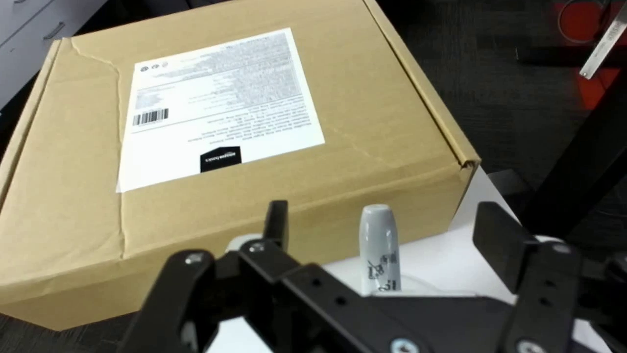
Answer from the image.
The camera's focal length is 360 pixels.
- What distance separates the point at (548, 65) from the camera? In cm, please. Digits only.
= 124.8
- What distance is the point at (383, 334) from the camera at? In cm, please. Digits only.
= 7.3
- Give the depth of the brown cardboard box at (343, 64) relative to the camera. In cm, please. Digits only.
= 27.8
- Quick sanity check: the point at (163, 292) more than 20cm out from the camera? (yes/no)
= no
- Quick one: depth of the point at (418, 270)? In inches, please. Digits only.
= 10.4
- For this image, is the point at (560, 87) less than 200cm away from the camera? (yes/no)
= yes
